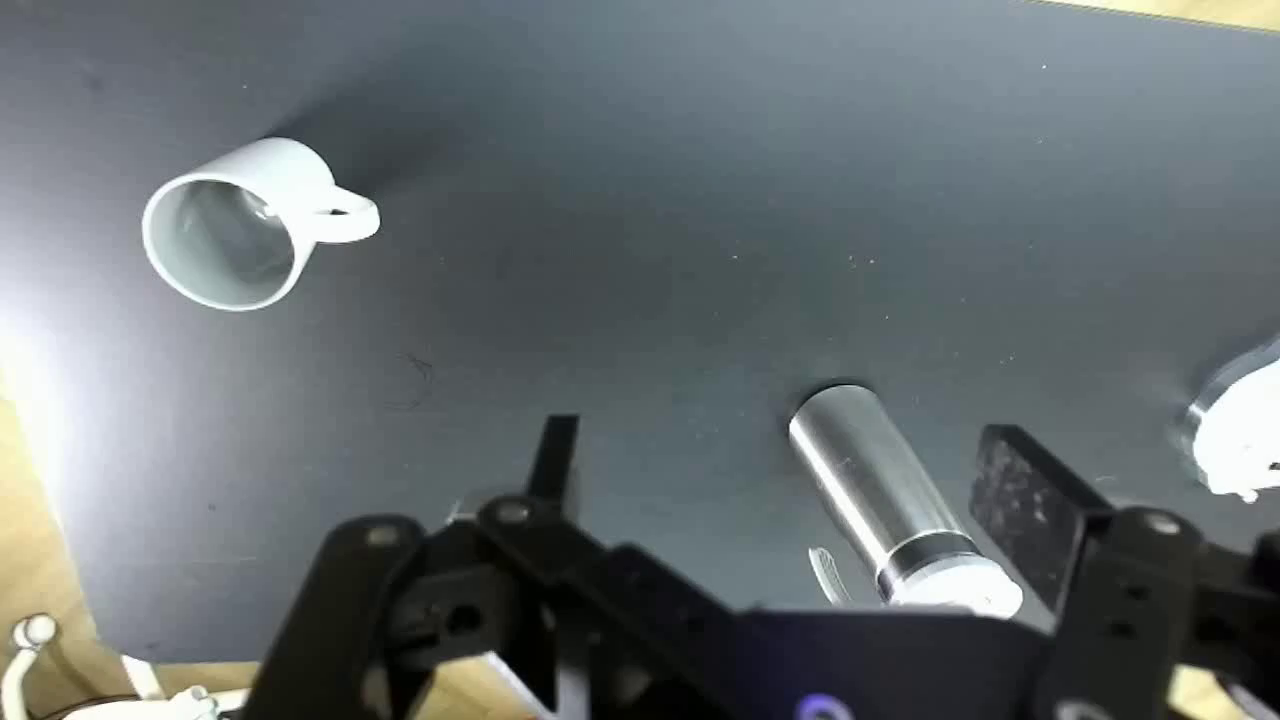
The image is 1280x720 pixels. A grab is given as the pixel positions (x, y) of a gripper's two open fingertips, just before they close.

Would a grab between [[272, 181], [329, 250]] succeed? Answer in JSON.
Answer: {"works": false, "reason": "finger_hits_object"}

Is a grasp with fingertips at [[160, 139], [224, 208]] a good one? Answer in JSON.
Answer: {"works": true}

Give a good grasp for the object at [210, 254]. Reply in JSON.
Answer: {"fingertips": [[231, 149], [313, 277]]}

